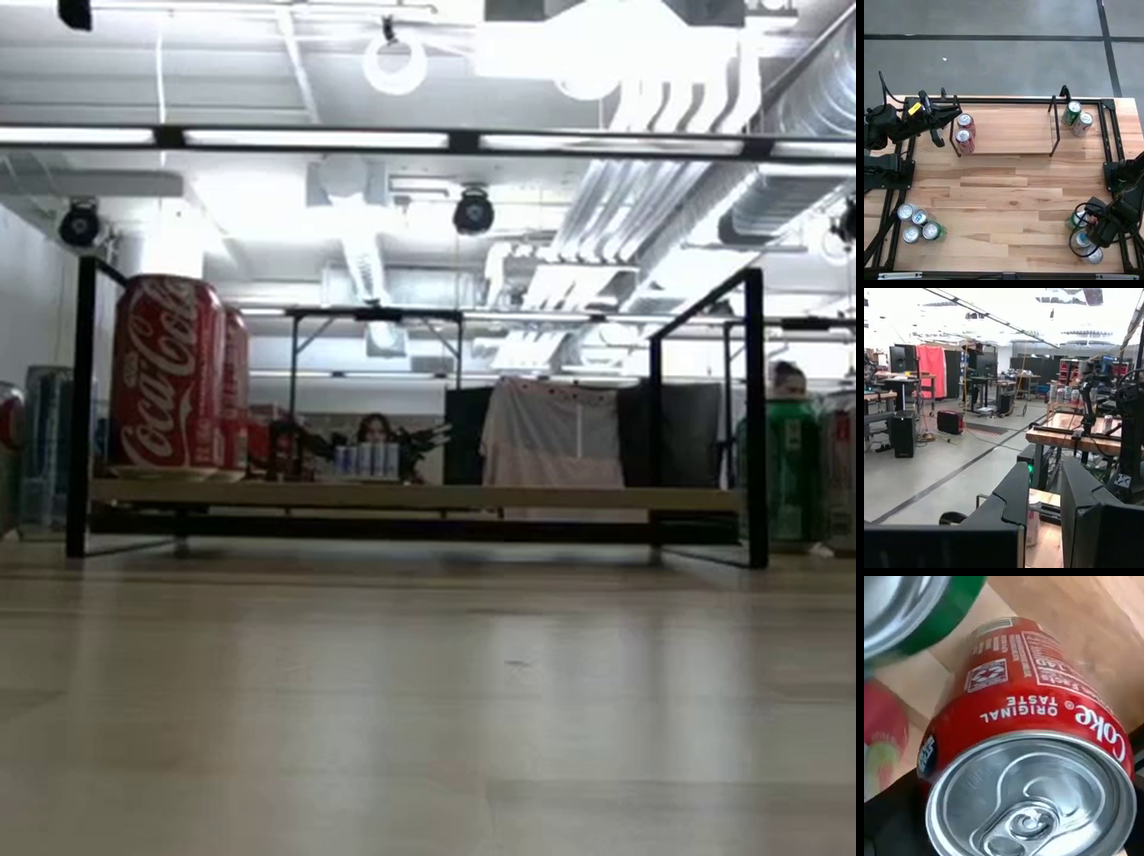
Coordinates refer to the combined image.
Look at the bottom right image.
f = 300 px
Prompt: Has the surface at (1134, 618) got more than 4 in of space between it and the camera? True or false?
Response: True

Prompt: How far does the surface at (1025, 666) sit from the surface at (1134, 618)? A rough figure will do.
Response: 5 in

Prompt: is the red can located at (1028, 795) closer than 5 in to the camera
True or false?
Response: True

Prompt: Which of the surface at (1088, 663) and the surface at (921, 854) is at the greater distance from the camera?
Response: The surface at (1088, 663)

